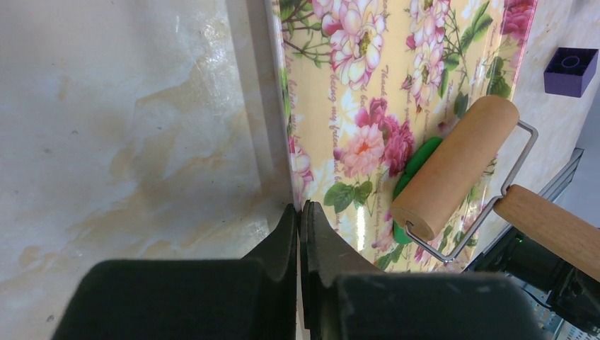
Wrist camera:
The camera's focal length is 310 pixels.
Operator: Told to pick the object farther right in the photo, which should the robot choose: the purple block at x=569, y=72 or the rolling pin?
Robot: The purple block
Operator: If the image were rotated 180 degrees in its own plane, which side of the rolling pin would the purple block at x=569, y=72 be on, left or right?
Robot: Left
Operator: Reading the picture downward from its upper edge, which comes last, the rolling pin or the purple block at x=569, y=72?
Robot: The rolling pin
